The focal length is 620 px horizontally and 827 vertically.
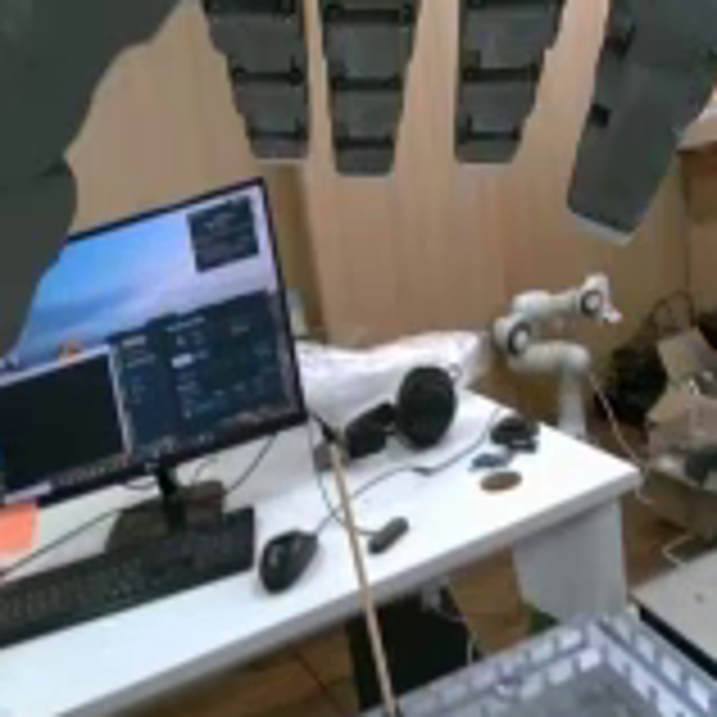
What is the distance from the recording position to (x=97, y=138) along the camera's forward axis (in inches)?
89.37

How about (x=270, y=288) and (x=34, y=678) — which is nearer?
(x=34, y=678)

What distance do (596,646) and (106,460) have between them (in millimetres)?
793

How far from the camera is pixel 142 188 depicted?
2.315m

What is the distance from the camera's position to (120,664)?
64.7 cm

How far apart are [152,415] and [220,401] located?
111 millimetres

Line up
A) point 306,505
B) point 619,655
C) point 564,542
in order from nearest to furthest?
point 619,655, point 564,542, point 306,505

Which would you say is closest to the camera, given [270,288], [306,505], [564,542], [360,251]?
[564,542]

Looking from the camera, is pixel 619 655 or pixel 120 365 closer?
pixel 619 655

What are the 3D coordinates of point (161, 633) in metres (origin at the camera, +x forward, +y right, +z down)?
(0.681, -0.223, 0.234)

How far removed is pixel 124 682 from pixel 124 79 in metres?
2.036

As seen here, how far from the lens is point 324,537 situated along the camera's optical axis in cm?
77.7

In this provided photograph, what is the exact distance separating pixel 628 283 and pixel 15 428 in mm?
2349

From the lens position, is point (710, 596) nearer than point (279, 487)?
Yes

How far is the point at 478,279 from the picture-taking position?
248.8cm

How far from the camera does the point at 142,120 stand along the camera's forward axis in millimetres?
2298

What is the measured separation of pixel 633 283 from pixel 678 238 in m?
0.240

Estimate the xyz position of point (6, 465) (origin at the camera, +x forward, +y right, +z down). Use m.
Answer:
(0.969, -0.568, 0.130)

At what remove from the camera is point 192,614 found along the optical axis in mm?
699

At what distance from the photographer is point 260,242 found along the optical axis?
964mm

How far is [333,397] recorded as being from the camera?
1070 millimetres

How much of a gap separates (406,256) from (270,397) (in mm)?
1534

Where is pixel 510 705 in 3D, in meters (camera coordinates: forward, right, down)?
(0.382, 0.094, 0.162)
